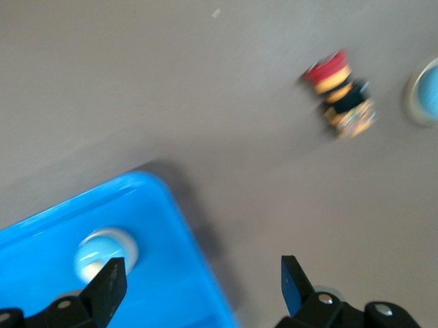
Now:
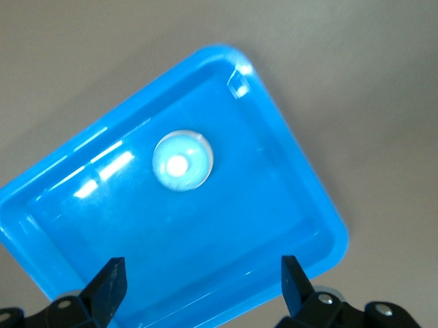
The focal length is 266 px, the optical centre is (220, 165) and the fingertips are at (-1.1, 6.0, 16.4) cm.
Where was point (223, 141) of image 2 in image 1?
[148, 239]
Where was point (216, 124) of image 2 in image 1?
[142, 224]
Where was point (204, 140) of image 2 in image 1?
[130, 236]
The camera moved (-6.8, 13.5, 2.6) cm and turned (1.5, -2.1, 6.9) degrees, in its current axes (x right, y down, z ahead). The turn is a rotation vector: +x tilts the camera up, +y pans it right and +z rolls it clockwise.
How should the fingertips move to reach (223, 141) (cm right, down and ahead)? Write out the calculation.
Match in image 1: (148, 239)
Lens distortion: small
Corrected for the turn = (148, 239) rotated by (-1.5, 2.1, -6.9) degrees = (168, 253)
Parallax in y = 253 - 141 = 112 px
Pixels from centre = 253 - 165 = 88 px
Depth = (focal length * move down - pixels from centre * move ahead) / parallax = (266 * 13.5 - 88 * 2.6) / 112 = (3591 - 228.8) / 112 = 3362.2 / 112 = 30.0 cm
Right of the camera = (x - centre x) * depth / focal length = (223 - 220) * 30.0 / 266 = 0.3 cm
Down from the camera = (y - centre y) * depth / focal length = (141 - 165) * 30.0 / 266 = -2.7 cm
Offset = (right, down, depth) - fingertips = (0.3, -2.7, 30.0) - (-1.1, 6.0, 16.4) = (1.4, -8.7, 13.6) cm
Between the fingers? no
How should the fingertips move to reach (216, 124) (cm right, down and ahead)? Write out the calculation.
Match in image 1: (142, 224)
Lens distortion: small
Corrected for the turn = (142, 224) rotated by (-1.5, 2.1, -6.9) degrees = (160, 239)
Parallax in y = 239 - 124 = 115 px
Pixels from centre = 239 - 165 = 74 px
Depth = (focal length * move down - pixels from centre * move ahead) / parallax = (266 * 13.5 - 74 * 2.6) / 115 = (3591 - 192.4) / 115 = 3398.6 / 115 = 29.6 cm
Right of the camera = (x - centre x) * depth / focal length = (216 - 220) * 29.6 / 266 = -0.4 cm
Down from the camera = (y - centre y) * depth / focal length = (124 - 165) * 29.6 / 266 = -4.6 cm
Offset = (right, down, depth) - fingertips = (-0.4, -4.6, 29.6) - (-1.1, 6.0, 16.4) = (0.7, -10.6, 13.2) cm
Between the fingers? no
